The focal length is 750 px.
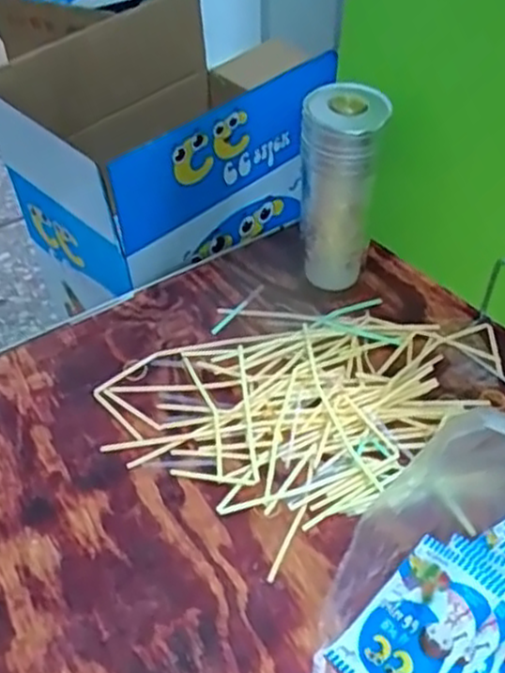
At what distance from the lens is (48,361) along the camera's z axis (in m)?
0.654

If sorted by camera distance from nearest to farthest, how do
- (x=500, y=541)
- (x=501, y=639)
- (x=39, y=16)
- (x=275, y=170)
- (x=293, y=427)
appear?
(x=501, y=639) < (x=500, y=541) < (x=293, y=427) < (x=275, y=170) < (x=39, y=16)

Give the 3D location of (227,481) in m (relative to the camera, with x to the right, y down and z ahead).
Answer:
(-0.019, 0.109, 0.564)

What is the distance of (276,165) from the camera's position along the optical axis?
0.811m

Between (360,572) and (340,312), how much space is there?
0.820 ft

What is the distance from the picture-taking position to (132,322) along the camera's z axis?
26.71 inches

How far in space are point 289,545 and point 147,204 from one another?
0.353 meters

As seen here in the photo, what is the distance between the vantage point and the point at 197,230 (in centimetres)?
78.1

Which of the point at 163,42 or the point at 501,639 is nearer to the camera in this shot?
the point at 501,639

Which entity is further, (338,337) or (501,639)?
(338,337)

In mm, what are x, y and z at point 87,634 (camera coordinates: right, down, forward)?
(-108, 195, 496)

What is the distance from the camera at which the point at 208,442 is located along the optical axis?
1.928ft

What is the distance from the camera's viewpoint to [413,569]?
0.497 meters

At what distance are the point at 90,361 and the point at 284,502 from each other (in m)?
0.217

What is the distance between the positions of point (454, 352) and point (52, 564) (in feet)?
1.196

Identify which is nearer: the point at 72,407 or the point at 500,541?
the point at 500,541

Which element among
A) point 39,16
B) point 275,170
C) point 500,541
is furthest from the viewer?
point 39,16

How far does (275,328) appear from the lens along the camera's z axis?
26.63 inches

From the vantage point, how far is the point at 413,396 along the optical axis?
60.8 cm

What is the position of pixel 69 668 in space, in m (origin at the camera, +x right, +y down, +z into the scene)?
(-0.116, 0.212, 0.483)

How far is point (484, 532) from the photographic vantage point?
1.711 feet

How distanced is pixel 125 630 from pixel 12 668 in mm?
73

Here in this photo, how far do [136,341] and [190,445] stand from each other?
126mm
